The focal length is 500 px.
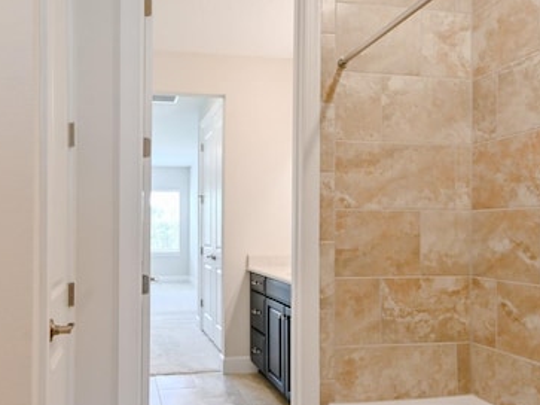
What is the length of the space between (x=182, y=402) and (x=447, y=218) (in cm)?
212

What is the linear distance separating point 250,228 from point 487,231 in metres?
2.27

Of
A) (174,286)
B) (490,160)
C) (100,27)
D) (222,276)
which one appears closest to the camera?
(100,27)

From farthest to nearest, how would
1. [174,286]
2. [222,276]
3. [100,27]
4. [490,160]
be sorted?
1. [174,286]
2. [222,276]
3. [490,160]
4. [100,27]

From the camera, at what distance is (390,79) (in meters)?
2.21

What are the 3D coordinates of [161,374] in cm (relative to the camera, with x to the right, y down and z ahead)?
(-89, 140, 388)

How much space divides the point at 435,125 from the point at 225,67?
2.32 meters

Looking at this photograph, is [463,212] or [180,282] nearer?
[463,212]

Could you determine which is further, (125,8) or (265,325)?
(265,325)

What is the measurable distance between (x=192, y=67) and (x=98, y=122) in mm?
2385

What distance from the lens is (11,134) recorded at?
99cm

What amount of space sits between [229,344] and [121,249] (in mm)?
2434

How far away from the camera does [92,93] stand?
1.85 metres

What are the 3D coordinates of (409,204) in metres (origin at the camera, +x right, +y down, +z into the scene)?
(0.59, 0.02, 2.22)

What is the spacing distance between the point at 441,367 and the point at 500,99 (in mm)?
1156

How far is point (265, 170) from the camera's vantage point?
426 cm

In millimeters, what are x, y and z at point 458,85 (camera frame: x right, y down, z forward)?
(808, -501, 2307)

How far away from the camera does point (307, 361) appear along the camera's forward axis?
2.06 meters

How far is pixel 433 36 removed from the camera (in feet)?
7.48

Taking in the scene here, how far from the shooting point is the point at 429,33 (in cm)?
227

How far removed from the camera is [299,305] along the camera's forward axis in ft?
6.81

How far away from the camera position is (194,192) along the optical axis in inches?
400

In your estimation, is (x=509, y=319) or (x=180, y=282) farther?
(x=180, y=282)
